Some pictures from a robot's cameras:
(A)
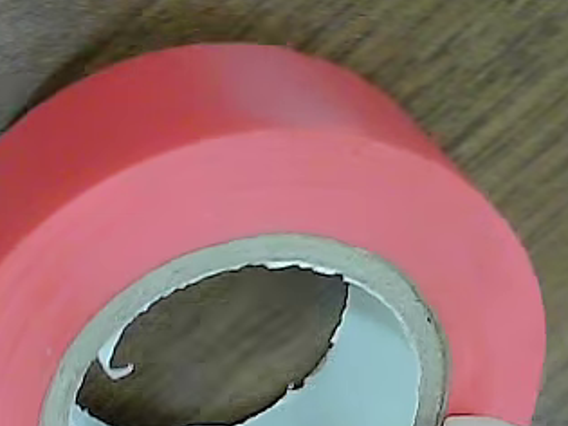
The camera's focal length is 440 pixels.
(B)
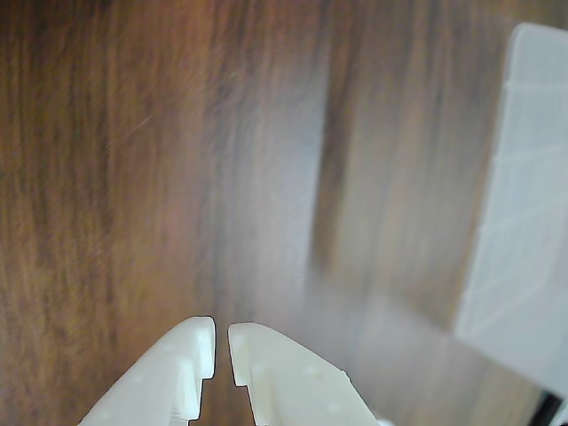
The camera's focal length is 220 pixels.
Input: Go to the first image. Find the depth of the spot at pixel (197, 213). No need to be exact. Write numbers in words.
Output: eighty-six millimetres
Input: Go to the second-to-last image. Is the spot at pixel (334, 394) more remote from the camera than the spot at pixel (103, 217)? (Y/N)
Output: Y
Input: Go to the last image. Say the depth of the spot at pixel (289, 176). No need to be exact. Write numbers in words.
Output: one hundred seventy-seven millimetres
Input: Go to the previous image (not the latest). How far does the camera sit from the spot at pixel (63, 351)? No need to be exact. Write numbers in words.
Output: ninety-two millimetres
